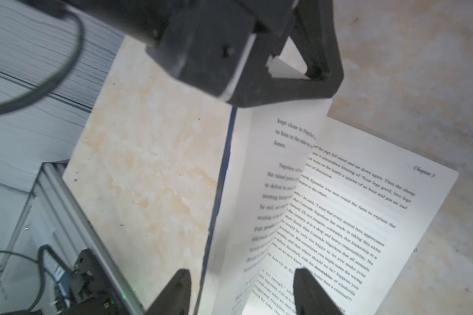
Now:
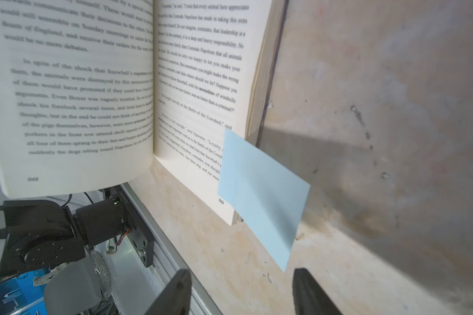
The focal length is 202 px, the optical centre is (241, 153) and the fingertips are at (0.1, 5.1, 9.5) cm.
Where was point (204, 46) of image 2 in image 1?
[330, 242]
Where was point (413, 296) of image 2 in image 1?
out of view
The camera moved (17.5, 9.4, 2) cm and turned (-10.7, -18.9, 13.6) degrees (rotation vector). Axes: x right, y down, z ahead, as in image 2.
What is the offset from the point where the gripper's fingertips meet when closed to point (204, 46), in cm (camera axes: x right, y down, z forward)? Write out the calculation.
Same point in image 1: (330, 242)
Lens distortion: small
Without the rotation = (330, 242) rotated by (10.7, 18.9, -13.6) degrees = (437, 180)
Parallax in x = 437 − 204 = 233 px
Pixels from centre = 437 − 241 = 196 px
Depth = (focal length × move right − pixels from centre × move ahead) / parallax = (202 × 17.5 − 196 × 2) / 233 = (3535 − 392) / 233 = 3143 / 233 = 13.5 cm
Right of the camera ≈ -2.5 cm
Down from the camera ≈ -6.7 cm
From the fingertips = (right, down, depth) − fingertips = (-2.5, -6.7, 13.5) − (0.1, 5.1, 9.5) = (-2.6, -11.8, 4.0) cm
Would closing now pinch that exact spot? no
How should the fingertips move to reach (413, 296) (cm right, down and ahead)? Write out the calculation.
Same point in image 1: out of view, so can't triangulate
Estimated depth ≈ 9.2 cm
Right of the camera ≈ 7.9 cm
Down from the camera ≈ 6.0 cm
From the fingertips = (right, down, depth) − fingertips = (7.9, 6.0, 9.2) − (0.1, 5.1, 9.5) = (7.8, 0.9, -0.3) cm
Would closing now pinch that exact spot? no
